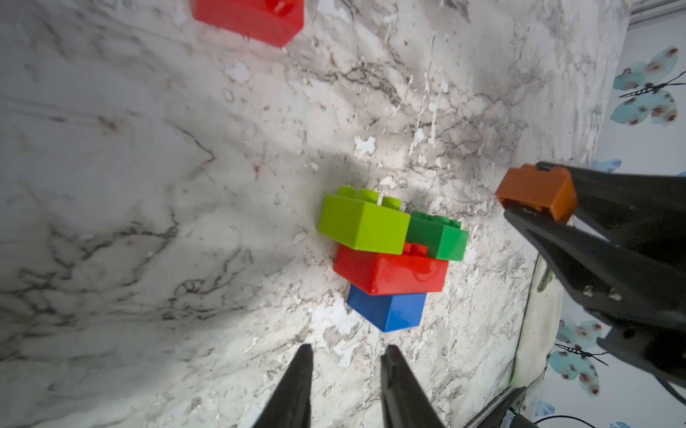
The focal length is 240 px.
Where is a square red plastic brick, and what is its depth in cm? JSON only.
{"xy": [270, 21], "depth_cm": 8.1}
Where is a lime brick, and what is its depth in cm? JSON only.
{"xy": [368, 226], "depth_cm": 10.2}
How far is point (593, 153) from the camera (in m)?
0.512
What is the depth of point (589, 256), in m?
0.107
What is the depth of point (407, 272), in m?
0.124
